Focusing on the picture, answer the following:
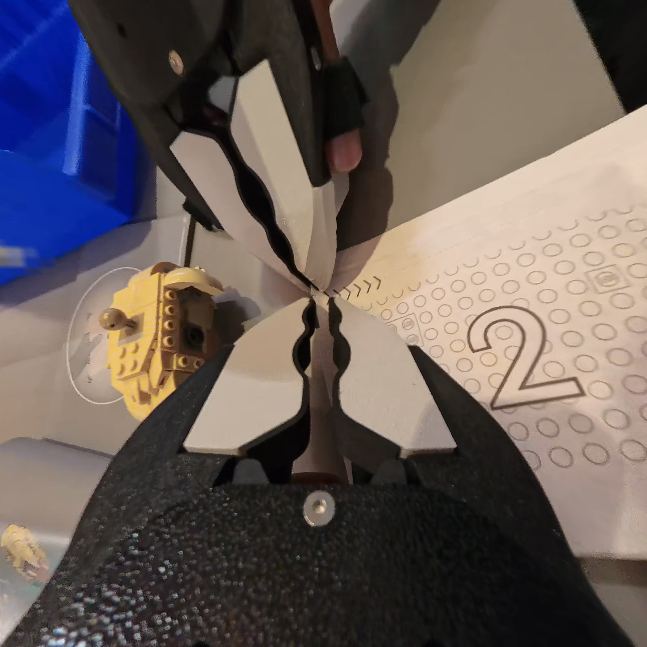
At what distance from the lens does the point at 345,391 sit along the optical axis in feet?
0.253

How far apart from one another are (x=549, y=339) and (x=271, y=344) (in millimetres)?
119

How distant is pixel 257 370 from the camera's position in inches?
3.30

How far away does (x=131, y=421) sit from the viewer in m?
0.189

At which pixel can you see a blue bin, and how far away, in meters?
(52,140), 0.302 meters

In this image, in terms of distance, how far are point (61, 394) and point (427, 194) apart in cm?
31.1

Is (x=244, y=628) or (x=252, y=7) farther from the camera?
(x=252, y=7)

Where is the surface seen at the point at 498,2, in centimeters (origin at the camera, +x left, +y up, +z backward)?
(-9.8, 17.9, -15.2)

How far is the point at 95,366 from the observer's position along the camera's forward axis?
0.214m

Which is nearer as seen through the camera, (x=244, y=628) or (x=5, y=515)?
(x=244, y=628)

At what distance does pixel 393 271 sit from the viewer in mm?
148

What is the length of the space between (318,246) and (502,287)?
3.50 inches

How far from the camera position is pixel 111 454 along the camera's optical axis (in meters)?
0.190

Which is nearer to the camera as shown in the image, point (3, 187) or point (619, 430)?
point (619, 430)

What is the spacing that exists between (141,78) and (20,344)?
0.297 metres

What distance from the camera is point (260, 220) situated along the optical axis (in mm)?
127

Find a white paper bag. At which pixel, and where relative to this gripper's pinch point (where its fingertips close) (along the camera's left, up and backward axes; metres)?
(525, 350), offset (-0.090, -0.023, 0.022)

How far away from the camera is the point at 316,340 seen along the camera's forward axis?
15.6 centimetres

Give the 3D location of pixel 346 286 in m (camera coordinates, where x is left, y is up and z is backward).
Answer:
(-0.013, 0.021, -0.156)
